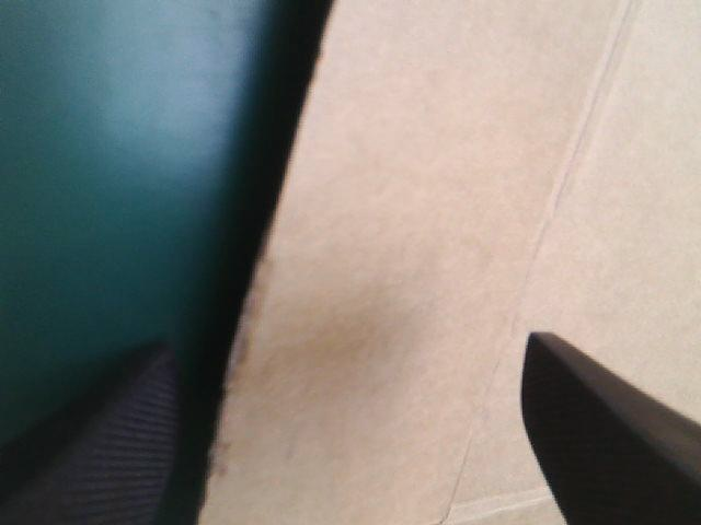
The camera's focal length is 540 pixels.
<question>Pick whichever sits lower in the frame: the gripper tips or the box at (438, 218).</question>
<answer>the gripper tips</answer>
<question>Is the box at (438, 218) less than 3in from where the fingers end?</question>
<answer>yes</answer>
